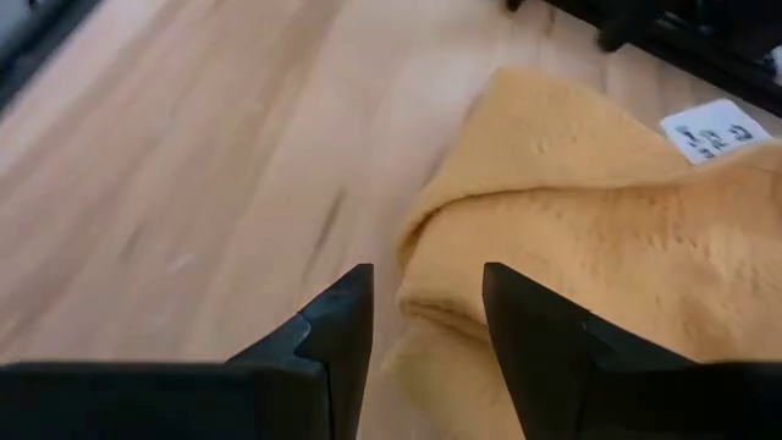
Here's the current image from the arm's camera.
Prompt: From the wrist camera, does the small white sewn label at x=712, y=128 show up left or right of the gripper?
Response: Easy: right.

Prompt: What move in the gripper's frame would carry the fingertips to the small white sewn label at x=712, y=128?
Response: Move the gripper 211 mm right, 20 mm up and 178 mm forward.

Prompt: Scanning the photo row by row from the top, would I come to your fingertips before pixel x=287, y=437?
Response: Yes.

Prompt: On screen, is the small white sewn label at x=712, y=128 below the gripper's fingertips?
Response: No.

